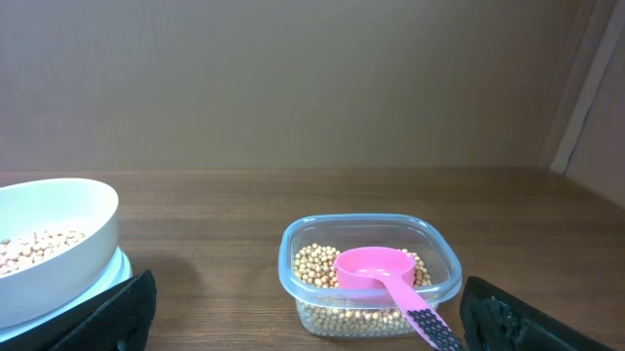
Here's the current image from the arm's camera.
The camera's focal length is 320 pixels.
find the forward offset of the white bowl near 42,204 from the fingertips along the approach axis
Answer in inches. Digits only.
8.8
Check the distance from my fingertips to the pink scoop. Answer in inches. Digits only.
9.7
For alignment with the white bowl near 42,204, what lateral step should the arm take (inches)? Digits only. Count right as positive.
-11.5
